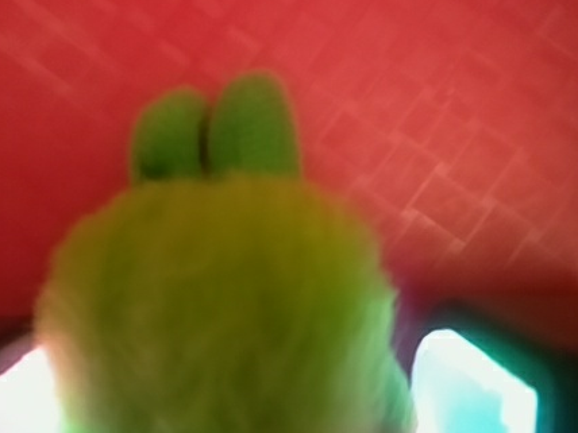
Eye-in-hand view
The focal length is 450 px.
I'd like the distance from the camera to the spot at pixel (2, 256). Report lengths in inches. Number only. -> 3.0
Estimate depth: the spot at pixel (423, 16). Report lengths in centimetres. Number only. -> 7.7
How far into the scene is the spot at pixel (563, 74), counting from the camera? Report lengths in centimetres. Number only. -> 7.8
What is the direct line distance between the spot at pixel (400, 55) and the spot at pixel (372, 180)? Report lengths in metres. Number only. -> 0.022
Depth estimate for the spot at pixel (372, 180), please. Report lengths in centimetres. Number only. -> 7.7
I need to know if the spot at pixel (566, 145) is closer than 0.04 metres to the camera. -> No
